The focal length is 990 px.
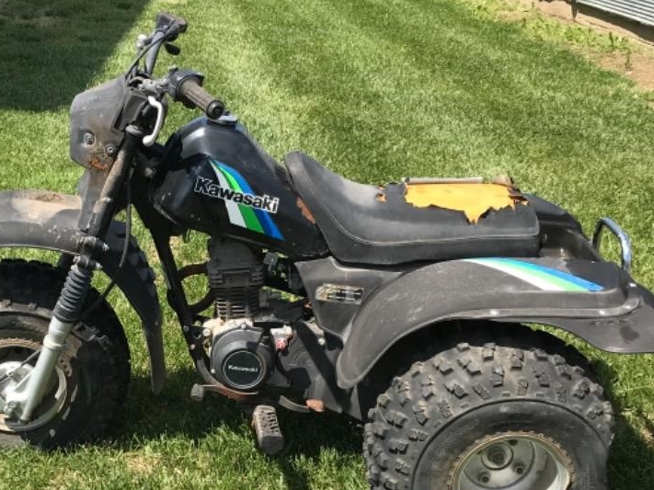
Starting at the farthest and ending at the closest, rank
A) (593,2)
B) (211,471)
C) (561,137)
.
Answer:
1. (593,2)
2. (561,137)
3. (211,471)

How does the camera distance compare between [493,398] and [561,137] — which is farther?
[561,137]

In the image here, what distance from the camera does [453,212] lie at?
3.06 m

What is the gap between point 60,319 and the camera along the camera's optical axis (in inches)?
114

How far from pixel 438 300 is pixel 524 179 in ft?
13.4

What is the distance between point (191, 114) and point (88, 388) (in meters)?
4.58

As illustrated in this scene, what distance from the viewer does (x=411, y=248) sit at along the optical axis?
3026mm

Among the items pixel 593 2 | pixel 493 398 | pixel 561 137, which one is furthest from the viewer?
pixel 593 2

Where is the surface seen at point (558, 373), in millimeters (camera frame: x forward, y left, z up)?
(2834, -647, -365)

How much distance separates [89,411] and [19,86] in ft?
18.5

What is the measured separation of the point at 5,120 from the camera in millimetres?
7310

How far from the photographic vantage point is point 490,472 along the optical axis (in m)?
3.03

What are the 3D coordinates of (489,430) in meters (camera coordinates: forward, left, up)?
(2.78, -0.45, -0.52)

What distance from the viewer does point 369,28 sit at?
12196 mm

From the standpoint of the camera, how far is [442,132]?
7.75 meters

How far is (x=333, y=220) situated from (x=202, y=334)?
58 centimetres

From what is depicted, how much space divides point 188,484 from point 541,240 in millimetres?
1402

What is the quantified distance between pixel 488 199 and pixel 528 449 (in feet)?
2.53

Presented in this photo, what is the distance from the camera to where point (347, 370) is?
9.34 feet

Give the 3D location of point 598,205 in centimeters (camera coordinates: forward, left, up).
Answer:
(632, -165, 23)

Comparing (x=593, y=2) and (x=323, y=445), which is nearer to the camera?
(x=323, y=445)

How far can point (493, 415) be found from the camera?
276 cm
